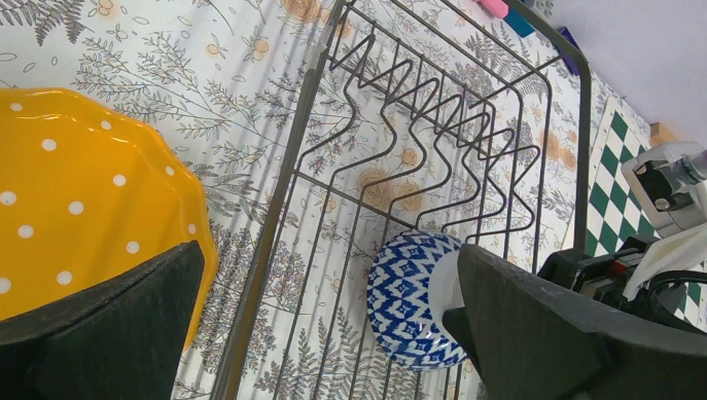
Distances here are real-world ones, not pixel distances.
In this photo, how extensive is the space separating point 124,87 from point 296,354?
229mm

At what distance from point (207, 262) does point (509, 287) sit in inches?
8.82

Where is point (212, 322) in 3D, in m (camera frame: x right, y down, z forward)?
(-0.098, 0.085, 0.302)

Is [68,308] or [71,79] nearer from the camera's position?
[68,308]

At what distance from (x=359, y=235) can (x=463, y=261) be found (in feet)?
0.795

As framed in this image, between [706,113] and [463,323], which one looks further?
[706,113]

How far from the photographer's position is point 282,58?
37.5 centimetres

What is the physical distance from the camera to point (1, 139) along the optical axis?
0.803 ft

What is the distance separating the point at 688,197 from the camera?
0.650ft

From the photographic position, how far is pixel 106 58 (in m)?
0.295

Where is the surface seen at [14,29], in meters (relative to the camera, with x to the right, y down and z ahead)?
(-0.216, -0.109, 0.268)

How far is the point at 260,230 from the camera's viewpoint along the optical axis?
0.334 metres

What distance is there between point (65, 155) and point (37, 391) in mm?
241

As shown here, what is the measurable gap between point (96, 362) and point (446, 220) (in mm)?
387

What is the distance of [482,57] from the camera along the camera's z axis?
529mm

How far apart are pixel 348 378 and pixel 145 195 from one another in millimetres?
208

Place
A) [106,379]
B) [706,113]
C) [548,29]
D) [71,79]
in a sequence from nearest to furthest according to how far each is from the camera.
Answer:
[106,379]
[71,79]
[548,29]
[706,113]

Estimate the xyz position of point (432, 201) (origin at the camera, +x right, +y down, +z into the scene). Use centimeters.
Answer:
(7.7, 0.1, 43.9)

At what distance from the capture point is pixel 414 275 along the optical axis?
33.0 centimetres

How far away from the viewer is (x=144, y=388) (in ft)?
0.340

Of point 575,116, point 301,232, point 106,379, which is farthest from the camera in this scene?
point 575,116

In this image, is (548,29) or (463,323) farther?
(548,29)

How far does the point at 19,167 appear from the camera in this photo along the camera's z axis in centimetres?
24.7
